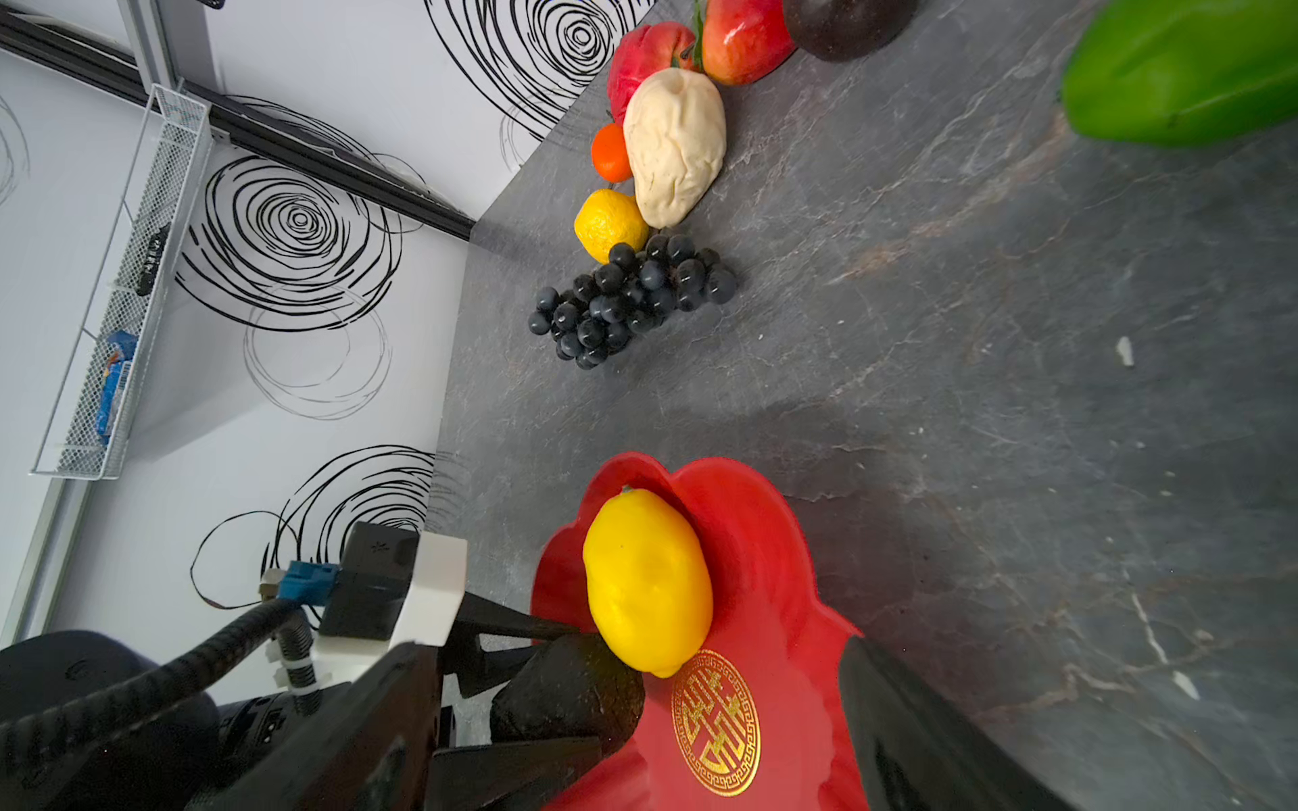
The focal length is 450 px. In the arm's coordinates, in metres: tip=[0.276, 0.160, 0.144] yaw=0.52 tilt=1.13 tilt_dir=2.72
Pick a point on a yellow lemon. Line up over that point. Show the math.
Yellow lemon: at (645, 584)
Where the gripper would land: (914, 630)
Error right in the picture ≈ -0.085 m
Error up in the picture ≈ 0.014 m
Picture right, in the arm's axes = (cos(yaw), sin(yaw)) = (cos(0.52), sin(0.52)) = (0.868, 0.497)
Picture up, in the arm's axes = (-sin(yaw), cos(yaw)) = (-0.497, 0.868)
Move = error right * picture right + error up * picture up = -0.085 * (0.868, 0.497) + 0.014 * (-0.497, 0.868) = (-0.081, -0.030) m
Target = tip + move = (0.276, 0.160) + (-0.081, -0.030) = (0.195, 0.130) m
Length of the move = sqrt((-0.081)^2 + (-0.030)^2) = 0.086 m
Lined up to begin with (within 0.02 m)? 0.086 >= 0.02, so no
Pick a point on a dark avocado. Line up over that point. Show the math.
Dark avocado: at (568, 691)
Where the gripper would land: (914, 630)
Error right in the picture ≈ -0.138 m
Error up in the picture ≈ -0.032 m
Picture right, in the arm's axes = (cos(yaw), sin(yaw)) = (cos(0.52), sin(0.52)) = (0.868, 0.497)
Picture up, in the arm's axes = (-sin(yaw), cos(yaw)) = (-0.497, 0.868)
Move = error right * picture right + error up * picture up = -0.138 * (0.868, 0.497) + (-0.032) * (-0.497, 0.868) = (-0.104, -0.096) m
Target = tip + move = (0.276, 0.160) + (-0.104, -0.096) = (0.172, 0.064) m
Length of the move = sqrt((-0.104)^2 + (-0.096)^2) = 0.142 m
Lined up to begin with (within 0.02 m)? 0.142 >= 0.02, so no
